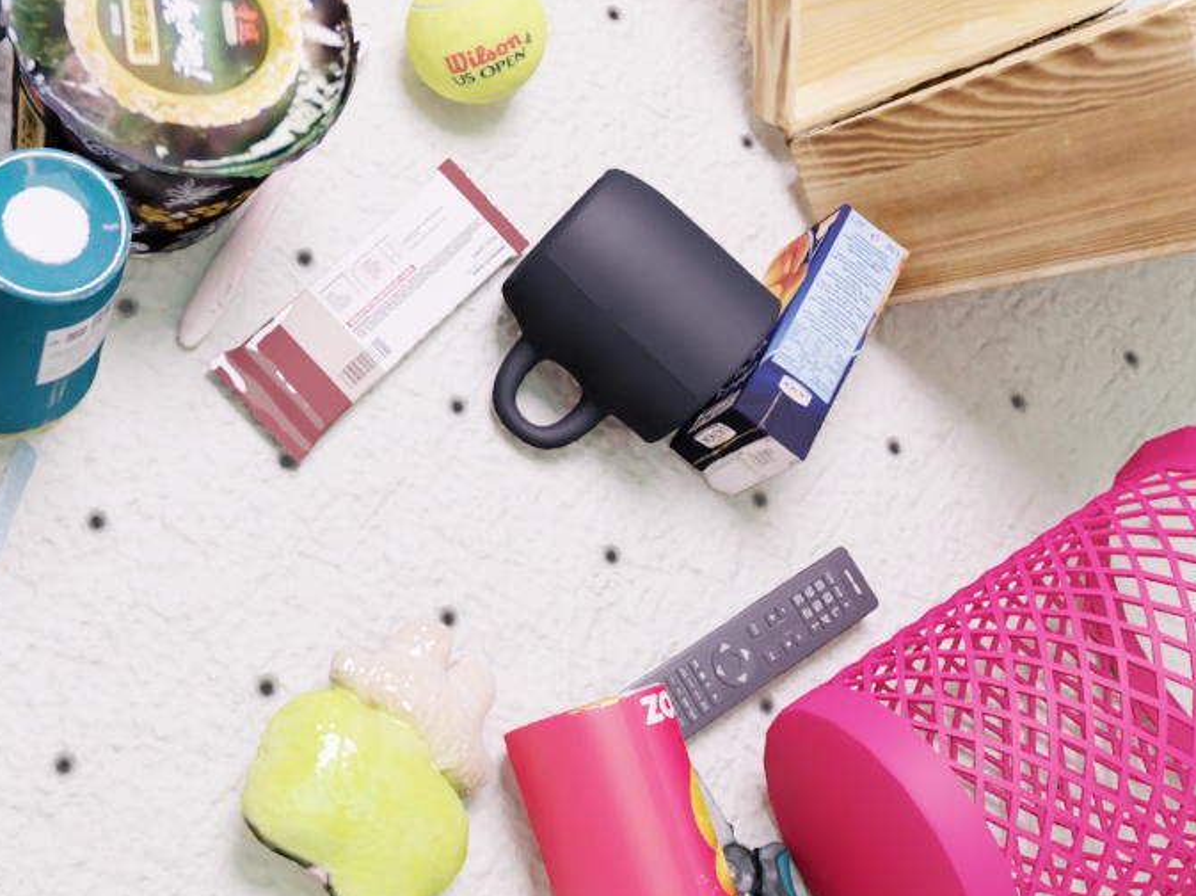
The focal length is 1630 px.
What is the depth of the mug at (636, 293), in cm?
71.0
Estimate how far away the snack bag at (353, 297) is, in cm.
71.0
